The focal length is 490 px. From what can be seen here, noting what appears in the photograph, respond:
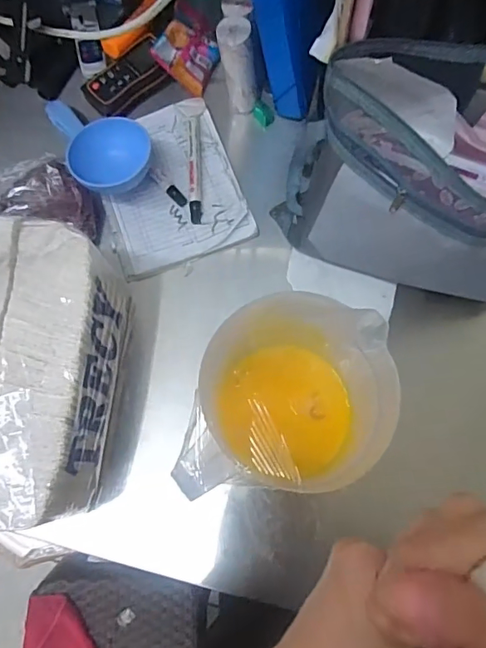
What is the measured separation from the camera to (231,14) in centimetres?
54.7

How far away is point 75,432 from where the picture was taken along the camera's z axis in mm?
411

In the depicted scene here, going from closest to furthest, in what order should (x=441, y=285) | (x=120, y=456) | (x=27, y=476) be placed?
(x=27, y=476) < (x=441, y=285) < (x=120, y=456)

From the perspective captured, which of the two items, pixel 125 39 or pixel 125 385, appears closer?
pixel 125 385

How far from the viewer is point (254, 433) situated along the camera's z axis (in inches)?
12.07

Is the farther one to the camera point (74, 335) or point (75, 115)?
point (75, 115)

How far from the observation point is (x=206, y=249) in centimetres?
58.5

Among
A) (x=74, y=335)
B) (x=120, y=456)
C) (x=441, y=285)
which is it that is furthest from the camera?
(x=120, y=456)

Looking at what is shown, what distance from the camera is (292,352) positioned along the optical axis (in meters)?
0.436

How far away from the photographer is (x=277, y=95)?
59.9 cm

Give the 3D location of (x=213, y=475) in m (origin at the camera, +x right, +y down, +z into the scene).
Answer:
(-0.019, 0.095, 0.307)

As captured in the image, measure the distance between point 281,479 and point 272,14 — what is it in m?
0.455

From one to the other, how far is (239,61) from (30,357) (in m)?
0.418

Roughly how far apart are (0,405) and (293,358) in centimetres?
25.2

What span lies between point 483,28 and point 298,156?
214 mm

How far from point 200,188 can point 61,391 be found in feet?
1.036

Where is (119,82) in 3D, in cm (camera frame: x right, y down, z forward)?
(-16.1, -31.3, 62.3)

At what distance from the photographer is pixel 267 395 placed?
17.14 inches

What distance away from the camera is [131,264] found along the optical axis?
1.882ft

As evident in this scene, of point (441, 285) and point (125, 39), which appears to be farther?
point (125, 39)

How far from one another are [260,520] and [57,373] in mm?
257

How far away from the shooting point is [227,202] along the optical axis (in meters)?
0.596

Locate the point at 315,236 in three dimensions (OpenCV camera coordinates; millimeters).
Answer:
(78, -95, 530)
